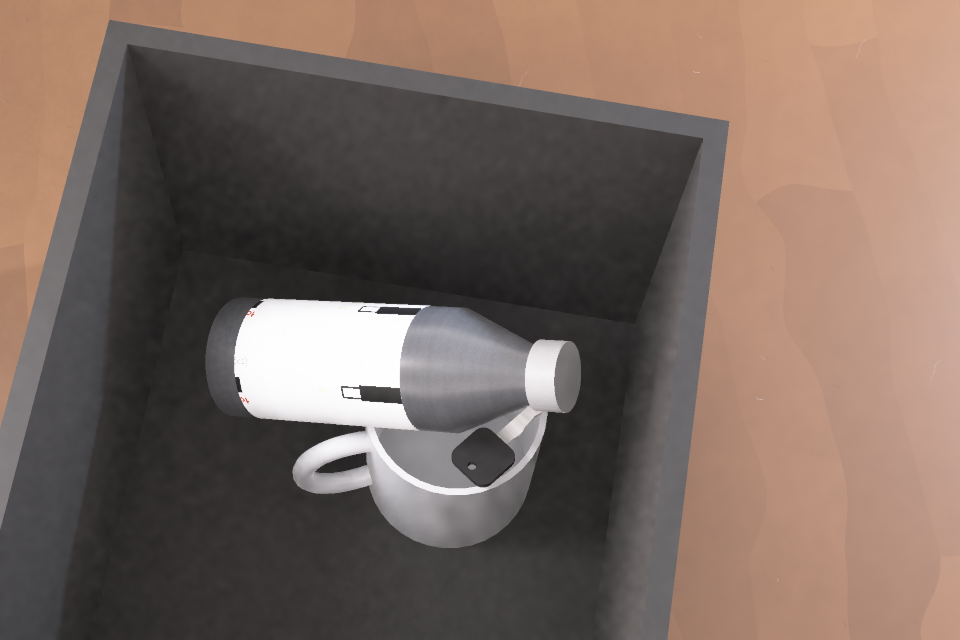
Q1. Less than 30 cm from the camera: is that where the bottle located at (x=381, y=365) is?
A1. Nope

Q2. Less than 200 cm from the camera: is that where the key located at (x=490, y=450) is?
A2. Yep

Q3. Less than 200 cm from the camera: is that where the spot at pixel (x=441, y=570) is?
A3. Yep

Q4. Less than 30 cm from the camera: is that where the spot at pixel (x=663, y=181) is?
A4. Nope

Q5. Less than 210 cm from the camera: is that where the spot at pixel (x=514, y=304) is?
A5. Yep

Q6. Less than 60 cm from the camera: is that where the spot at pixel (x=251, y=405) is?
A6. Nope

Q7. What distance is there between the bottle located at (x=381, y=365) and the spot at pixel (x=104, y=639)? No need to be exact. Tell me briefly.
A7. It comes to 23 cm.

